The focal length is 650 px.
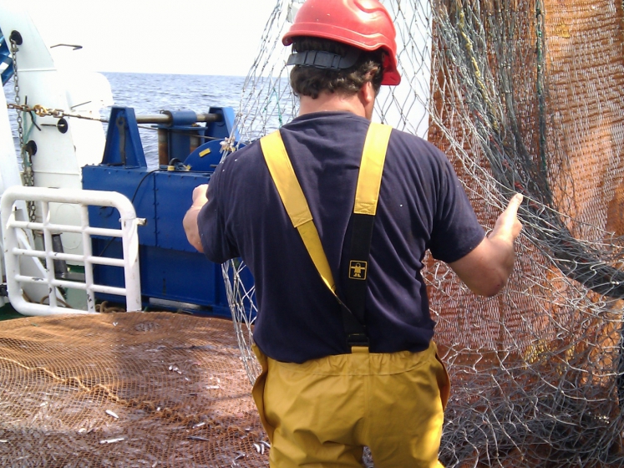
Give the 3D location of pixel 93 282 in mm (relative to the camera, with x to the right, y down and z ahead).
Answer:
(-1771, 389, 5262)

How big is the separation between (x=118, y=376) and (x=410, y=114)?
2056 millimetres

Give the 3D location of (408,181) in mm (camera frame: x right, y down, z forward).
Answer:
(225, -123, 1522)

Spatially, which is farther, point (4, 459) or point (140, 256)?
point (140, 256)

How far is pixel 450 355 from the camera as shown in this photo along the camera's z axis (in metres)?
2.83

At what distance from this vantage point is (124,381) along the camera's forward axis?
3.44 meters

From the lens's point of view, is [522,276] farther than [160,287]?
No

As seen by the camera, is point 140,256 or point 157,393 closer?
point 157,393

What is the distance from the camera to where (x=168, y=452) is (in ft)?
9.37

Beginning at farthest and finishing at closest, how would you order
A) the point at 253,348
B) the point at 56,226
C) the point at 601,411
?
the point at 56,226 > the point at 601,411 > the point at 253,348

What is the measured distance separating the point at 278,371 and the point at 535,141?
1.62m

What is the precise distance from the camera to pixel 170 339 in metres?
4.04

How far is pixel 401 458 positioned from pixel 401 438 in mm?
69

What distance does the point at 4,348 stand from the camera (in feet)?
12.6

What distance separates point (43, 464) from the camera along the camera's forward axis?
274 centimetres

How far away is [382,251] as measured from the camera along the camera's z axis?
5.04 feet

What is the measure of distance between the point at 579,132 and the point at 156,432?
7.89ft

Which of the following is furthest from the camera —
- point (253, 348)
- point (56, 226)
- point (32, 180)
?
point (32, 180)

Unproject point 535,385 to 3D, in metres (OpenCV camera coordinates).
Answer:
(0.89, 0.60, 2.58)

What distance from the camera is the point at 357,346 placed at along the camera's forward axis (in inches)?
60.9

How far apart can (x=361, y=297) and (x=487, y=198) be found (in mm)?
1236

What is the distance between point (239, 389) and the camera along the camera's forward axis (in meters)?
3.47

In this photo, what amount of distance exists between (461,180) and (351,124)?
51.9 inches
